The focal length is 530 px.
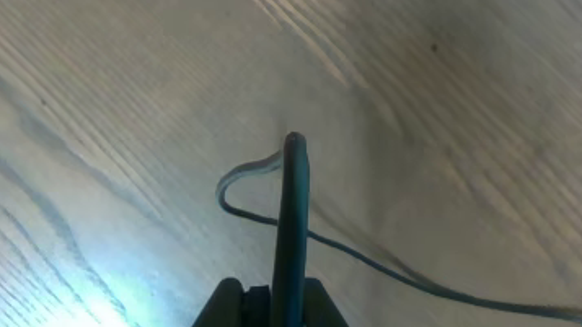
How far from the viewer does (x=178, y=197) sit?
417 millimetres

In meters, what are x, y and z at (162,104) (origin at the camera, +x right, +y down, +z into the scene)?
(-0.104, -0.048, 0.423)

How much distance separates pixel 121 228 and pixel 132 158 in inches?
2.16

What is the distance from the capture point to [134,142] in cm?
41.7

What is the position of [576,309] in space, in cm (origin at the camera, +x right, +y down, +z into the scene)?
(23.0, 11.8, 44.5)

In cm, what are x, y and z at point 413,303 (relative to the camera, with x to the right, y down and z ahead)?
(9.6, 10.9, 43.0)

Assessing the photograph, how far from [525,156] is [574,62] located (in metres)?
0.10

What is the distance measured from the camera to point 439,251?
1.434 feet

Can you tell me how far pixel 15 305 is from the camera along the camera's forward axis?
0.39 m

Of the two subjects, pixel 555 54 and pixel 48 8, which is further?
pixel 555 54

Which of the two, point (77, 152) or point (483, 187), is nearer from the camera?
point (77, 152)

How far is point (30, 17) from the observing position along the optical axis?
41.8cm

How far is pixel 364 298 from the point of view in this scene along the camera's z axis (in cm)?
42.6

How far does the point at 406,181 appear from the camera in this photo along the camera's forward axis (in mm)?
440

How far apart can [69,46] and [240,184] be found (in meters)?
0.18

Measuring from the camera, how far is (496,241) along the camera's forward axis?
1.455 feet

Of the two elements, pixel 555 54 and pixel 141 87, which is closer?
pixel 141 87

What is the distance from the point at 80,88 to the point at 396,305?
305 millimetres

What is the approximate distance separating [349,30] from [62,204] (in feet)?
0.90

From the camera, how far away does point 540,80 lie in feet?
1.52

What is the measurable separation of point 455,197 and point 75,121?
314 mm
